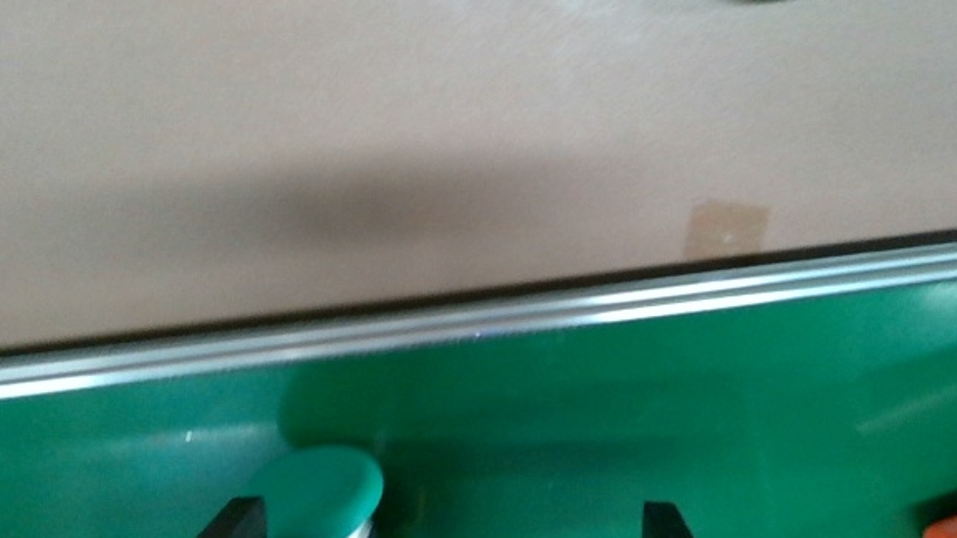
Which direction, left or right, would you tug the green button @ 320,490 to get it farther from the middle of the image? left
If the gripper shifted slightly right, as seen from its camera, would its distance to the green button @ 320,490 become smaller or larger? larger
